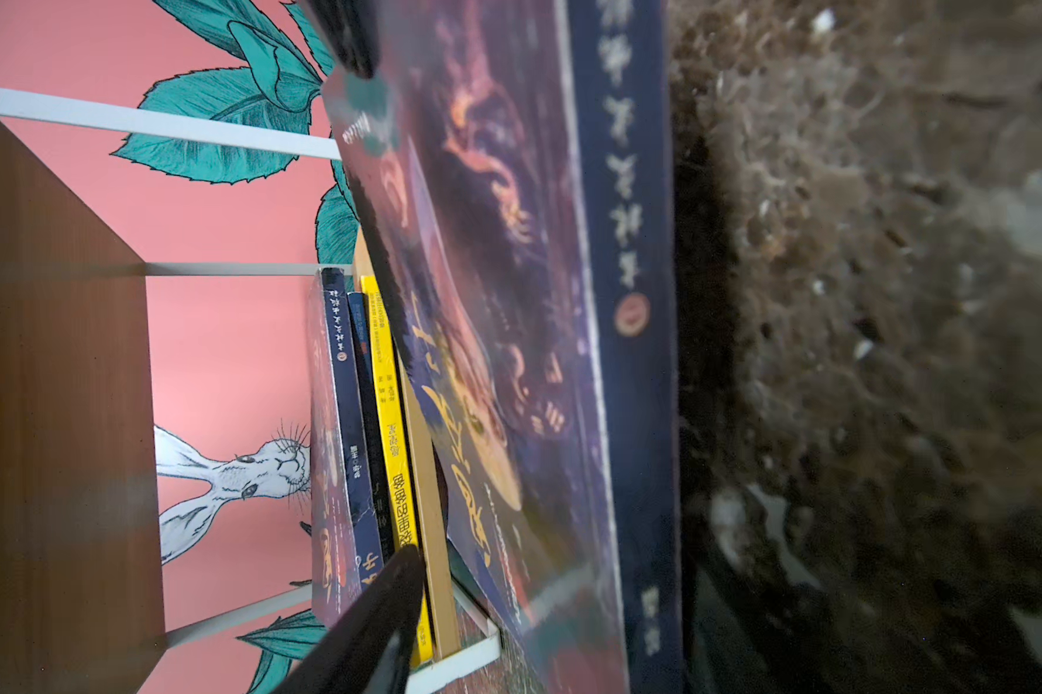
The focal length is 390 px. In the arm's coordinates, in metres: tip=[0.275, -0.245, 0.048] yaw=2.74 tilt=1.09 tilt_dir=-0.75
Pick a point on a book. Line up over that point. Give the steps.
Book: at (505, 127)
Where the gripper would land: (651, 520)
Gap right in the image ≈ 0.022 m (as if seen from straight overhead; perspective puts the point's pixel left of the landing spot)
Gap up in the image ≈ 0.084 m
Image right, in the arm's axes = (cos(yaw), sin(yaw)) = (cos(2.74), sin(2.74)) = (-0.920, 0.391)
Image up, in the arm's axes = (-sin(yaw), cos(yaw)) = (-0.391, -0.920)
Move = gap right * image right + gap up * image up = 0.022 * (-0.920, 0.391) + 0.084 * (-0.391, -0.920) = (-0.053, -0.069) m
Goal = tip + move = (0.275, -0.245) + (-0.053, -0.069) = (0.222, -0.314) m
Distance to move = sqrt((-0.053)^2 + (-0.069)^2) = 0.087 m
Lined up before the move (within 0.02 m)? 0.087 >= 0.02, so no
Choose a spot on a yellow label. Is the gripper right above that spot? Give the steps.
Yellow label: at (388, 393)
Where the gripper would land: (651, 520)
Gap right in the image ≈ -0.161 m
Gap up in the image ≈ 0.001 m
Image right, in the arm's axes = (cos(yaw), sin(yaw)) = (cos(2.74), sin(2.74)) = (-0.920, 0.391)
Image up, in the arm's axes = (-sin(yaw), cos(yaw)) = (-0.391, -0.920)
Move = gap right * image right + gap up * image up = -0.161 * (-0.920, 0.391) + 0.001 * (-0.391, -0.920) = (0.148, -0.064) m
Goal = tip + move = (0.275, -0.245) + (0.148, -0.064) = (0.423, -0.309) m
Distance to move = sqrt(0.148^2 + (-0.064)^2) = 0.161 m
Lined up (within 0.02 m)? 0.161 >= 0.02, so no
